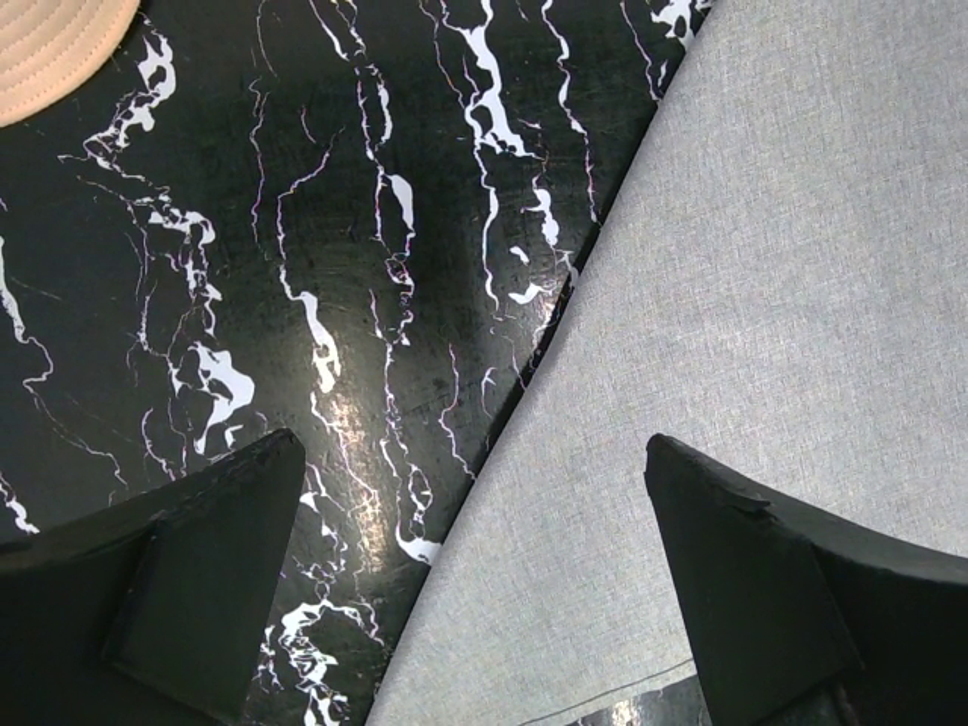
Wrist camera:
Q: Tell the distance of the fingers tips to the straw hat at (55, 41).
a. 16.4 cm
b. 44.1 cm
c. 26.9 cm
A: c
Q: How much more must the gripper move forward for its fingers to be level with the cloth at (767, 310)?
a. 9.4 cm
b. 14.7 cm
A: b
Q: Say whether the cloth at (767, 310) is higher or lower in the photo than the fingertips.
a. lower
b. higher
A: b
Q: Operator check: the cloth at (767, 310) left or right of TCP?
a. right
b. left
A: a
